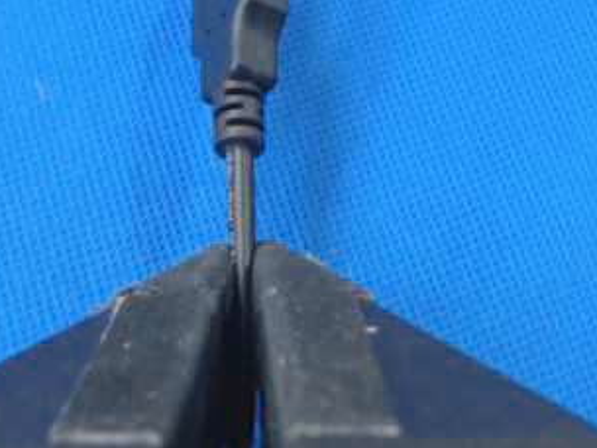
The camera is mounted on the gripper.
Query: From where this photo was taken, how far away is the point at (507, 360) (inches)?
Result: Estimated at 7.2 in.
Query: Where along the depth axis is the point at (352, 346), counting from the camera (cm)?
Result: Depth: 11.0 cm.
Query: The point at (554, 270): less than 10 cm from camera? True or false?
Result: false
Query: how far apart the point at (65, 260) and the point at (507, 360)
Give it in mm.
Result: Just about 64 mm.
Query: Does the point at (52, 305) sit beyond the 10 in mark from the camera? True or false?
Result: false
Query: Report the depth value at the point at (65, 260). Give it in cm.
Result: Roughly 18.0 cm from the viewpoint.
